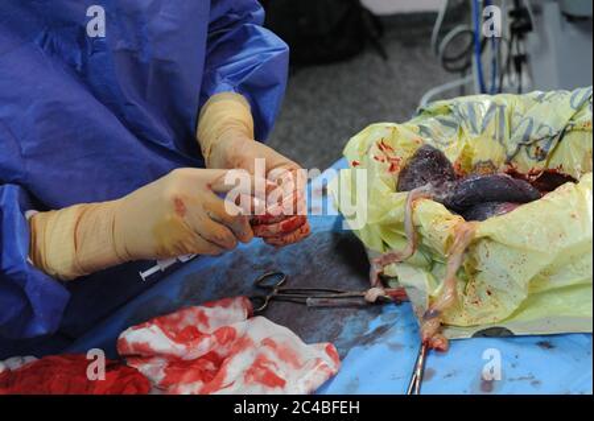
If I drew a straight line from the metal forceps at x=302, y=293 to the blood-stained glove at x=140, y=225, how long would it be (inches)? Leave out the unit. 8.3
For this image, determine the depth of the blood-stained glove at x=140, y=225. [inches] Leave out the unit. 38.5
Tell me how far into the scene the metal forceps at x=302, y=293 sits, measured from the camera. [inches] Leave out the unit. 43.4
